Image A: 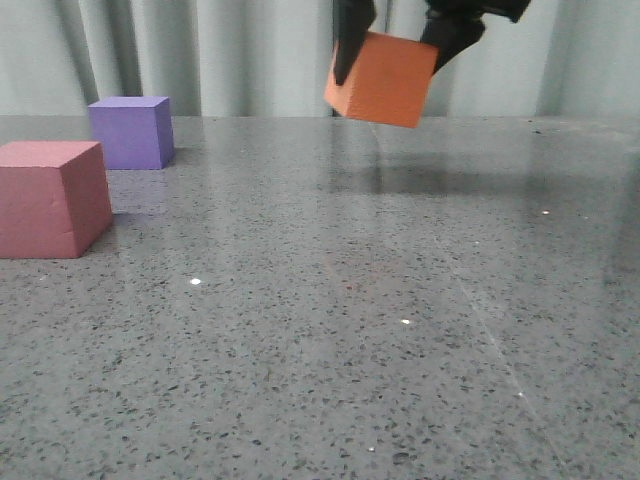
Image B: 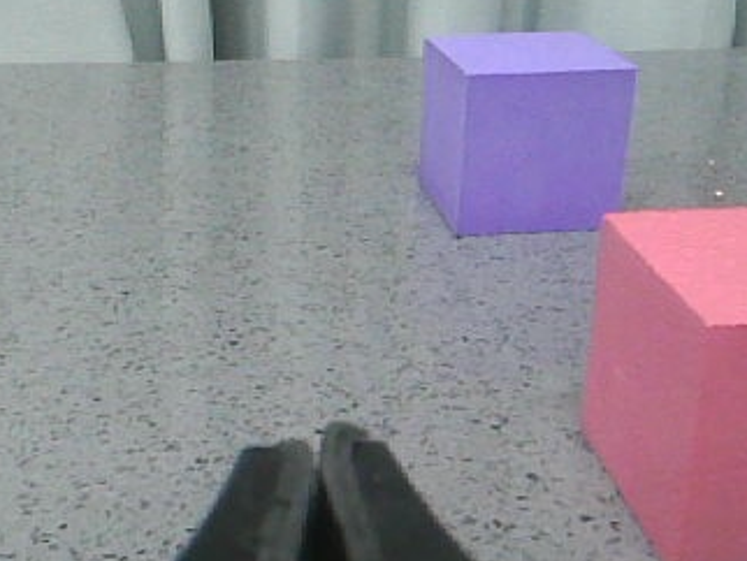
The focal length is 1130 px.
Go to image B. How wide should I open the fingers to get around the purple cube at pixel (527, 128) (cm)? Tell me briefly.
Somewhere near 8.0 cm.
